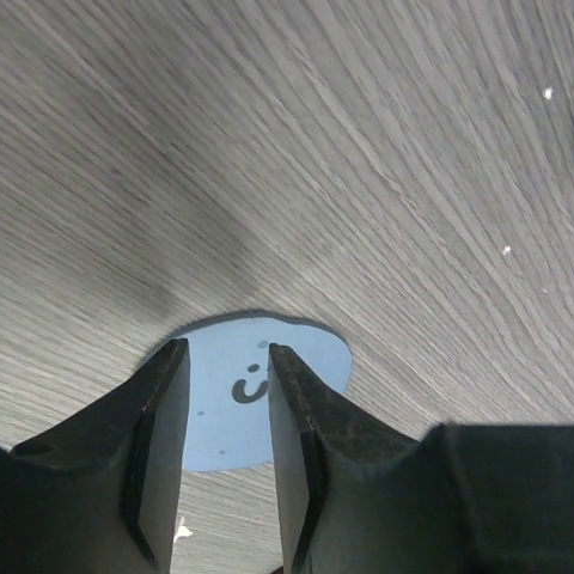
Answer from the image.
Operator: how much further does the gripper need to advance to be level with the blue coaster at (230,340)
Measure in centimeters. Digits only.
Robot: 1.3
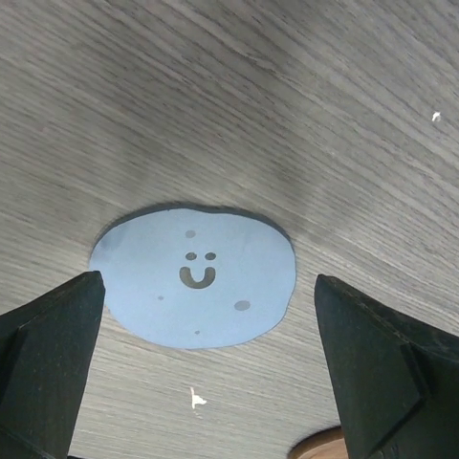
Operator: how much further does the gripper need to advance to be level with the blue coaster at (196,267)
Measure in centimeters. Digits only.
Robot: 1.3
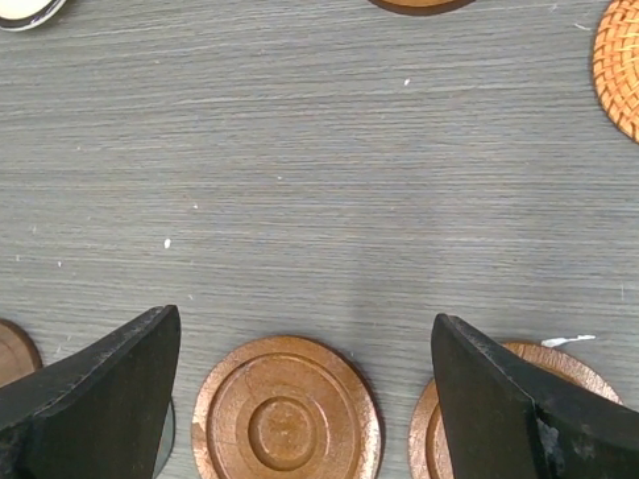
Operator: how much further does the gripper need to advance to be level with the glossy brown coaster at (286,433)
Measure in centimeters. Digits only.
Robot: 4.6
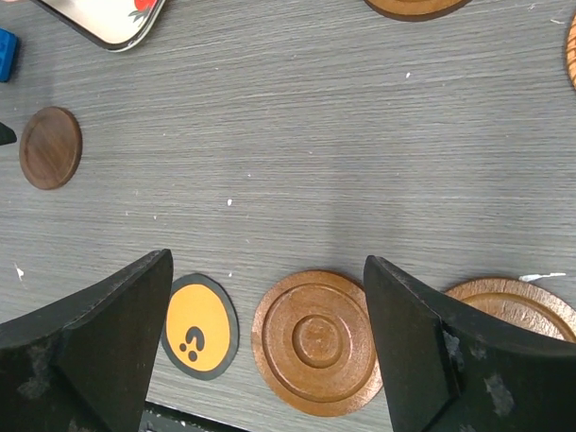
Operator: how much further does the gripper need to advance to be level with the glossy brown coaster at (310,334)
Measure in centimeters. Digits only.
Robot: 4.9
